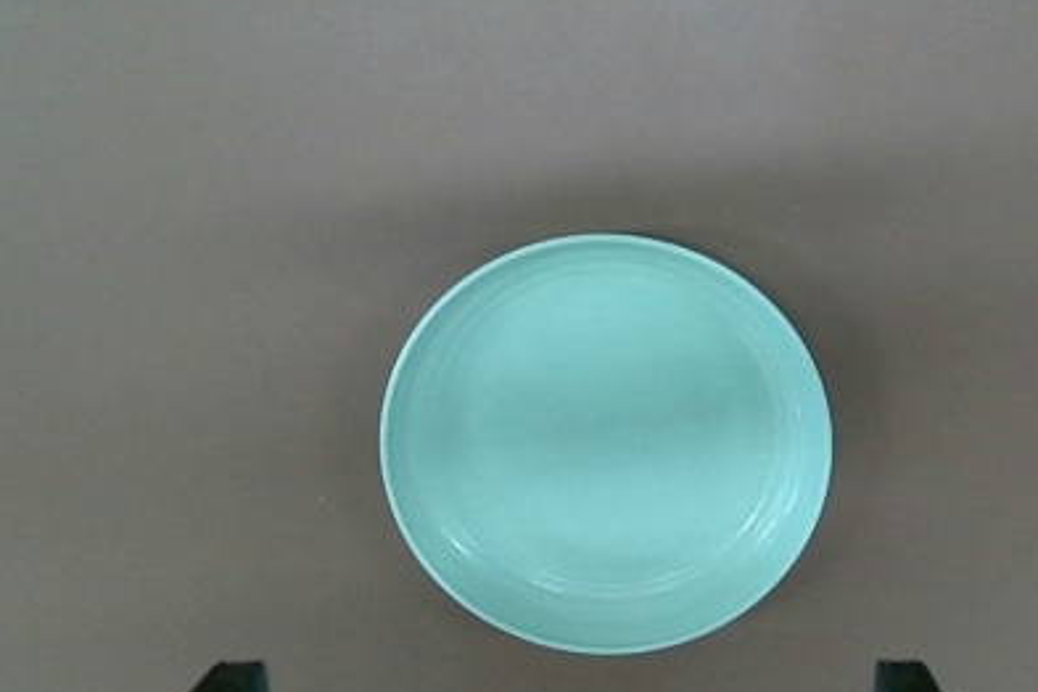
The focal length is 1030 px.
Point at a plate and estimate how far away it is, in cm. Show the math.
Location: (606, 429)
Edges: (381, 445), (830, 445)
Size in the image = 830 - 381 = 449 px
Physical size ≈ 19.7 cm
Depth = focal length × physical size / size in the image = 1030 × 19.7 / 449 = 45.2 cm
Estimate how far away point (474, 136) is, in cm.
44.1
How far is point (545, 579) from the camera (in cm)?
48.4
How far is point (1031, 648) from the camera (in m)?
0.500
